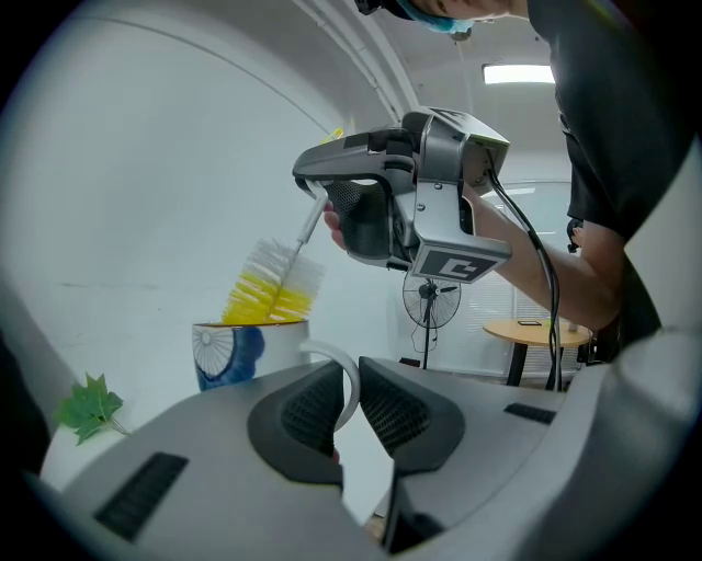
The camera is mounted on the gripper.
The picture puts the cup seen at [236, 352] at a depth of 7.5 centimetres.
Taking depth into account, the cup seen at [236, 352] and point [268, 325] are 2.3 centimetres apart.
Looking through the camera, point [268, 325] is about 8.5 centimetres away.
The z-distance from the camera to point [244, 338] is 7.8 centimetres.
